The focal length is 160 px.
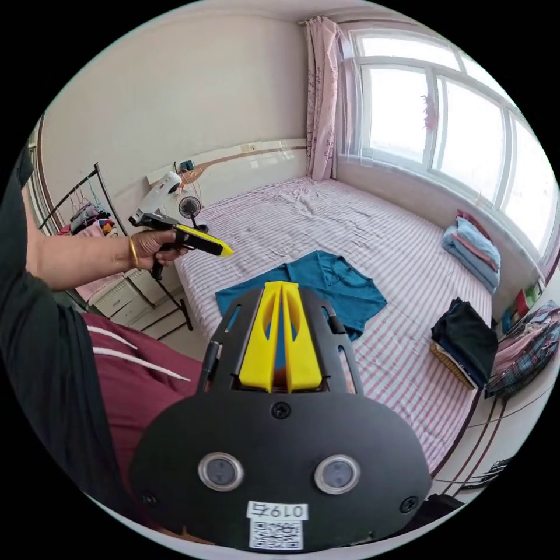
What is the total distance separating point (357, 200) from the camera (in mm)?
1410

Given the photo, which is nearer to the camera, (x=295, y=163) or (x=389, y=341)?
(x=389, y=341)

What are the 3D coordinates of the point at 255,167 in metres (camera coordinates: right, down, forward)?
(-0.288, -1.283, 1.513)

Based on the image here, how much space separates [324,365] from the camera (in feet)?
0.21

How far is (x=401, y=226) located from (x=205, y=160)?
6.127 feet

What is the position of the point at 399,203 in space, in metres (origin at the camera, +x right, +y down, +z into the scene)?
(1.286, -0.880, 1.386)

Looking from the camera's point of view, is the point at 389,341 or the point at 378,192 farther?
the point at 378,192

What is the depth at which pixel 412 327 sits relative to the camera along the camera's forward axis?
0.57 meters

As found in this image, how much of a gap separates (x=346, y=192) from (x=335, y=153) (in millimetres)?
622

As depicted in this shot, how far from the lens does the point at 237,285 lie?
798 mm

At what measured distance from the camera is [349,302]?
0.68 meters

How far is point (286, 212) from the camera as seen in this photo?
1.30 m

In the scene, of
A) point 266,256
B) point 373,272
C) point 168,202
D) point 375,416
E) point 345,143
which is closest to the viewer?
point 375,416

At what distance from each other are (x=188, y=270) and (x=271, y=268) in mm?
518

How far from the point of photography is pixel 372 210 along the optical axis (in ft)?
4.19

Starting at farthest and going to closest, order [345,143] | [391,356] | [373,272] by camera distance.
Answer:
[345,143]
[373,272]
[391,356]

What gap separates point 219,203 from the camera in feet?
4.93

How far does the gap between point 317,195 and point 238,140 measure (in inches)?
40.04

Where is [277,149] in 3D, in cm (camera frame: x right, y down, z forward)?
(-4.8, -156.0, 152.0)

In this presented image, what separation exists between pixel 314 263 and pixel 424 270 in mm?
707

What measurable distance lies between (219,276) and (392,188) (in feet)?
6.22

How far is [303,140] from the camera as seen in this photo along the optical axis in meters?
1.60
